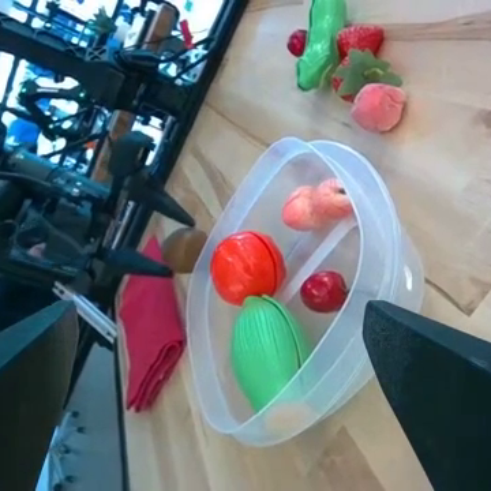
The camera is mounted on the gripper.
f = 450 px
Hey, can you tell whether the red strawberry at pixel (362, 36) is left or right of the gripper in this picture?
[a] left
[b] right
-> [b] right
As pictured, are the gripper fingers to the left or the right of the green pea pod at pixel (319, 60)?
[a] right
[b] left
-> [b] left
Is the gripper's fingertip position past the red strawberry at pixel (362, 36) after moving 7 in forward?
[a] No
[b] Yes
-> [a] No
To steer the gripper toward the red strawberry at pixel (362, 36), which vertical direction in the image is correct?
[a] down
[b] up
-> [b] up
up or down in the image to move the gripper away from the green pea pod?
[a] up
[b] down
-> [b] down
